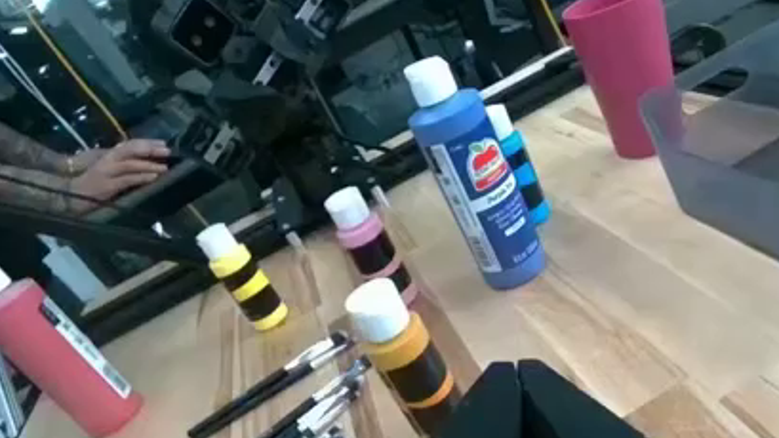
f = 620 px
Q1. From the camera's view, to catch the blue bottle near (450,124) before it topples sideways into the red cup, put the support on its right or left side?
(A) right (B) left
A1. A

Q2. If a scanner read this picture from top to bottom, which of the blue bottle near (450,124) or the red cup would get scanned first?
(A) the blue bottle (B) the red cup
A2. B

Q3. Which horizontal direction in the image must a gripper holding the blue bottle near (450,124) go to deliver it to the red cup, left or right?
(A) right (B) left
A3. A

